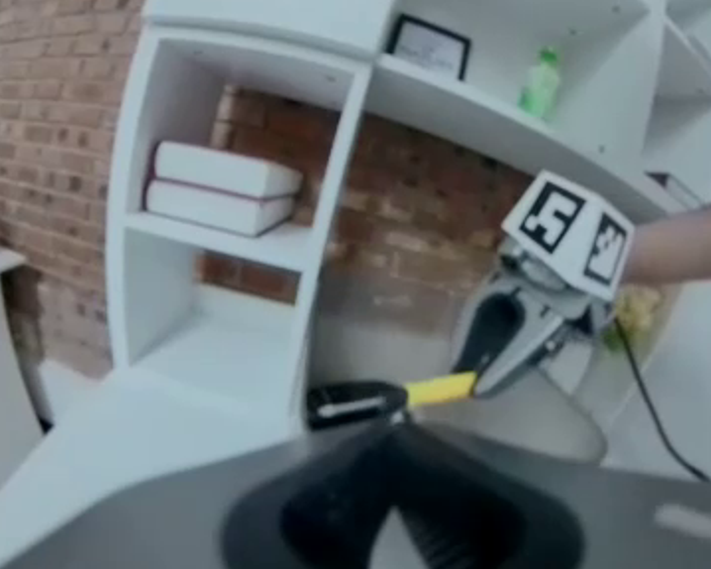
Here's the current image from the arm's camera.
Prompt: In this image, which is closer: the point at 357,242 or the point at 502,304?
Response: The point at 502,304

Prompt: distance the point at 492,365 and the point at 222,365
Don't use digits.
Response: Four hundred forty-five millimetres

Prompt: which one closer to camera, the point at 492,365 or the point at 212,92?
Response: The point at 492,365

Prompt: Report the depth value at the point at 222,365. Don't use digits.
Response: Five hundred millimetres

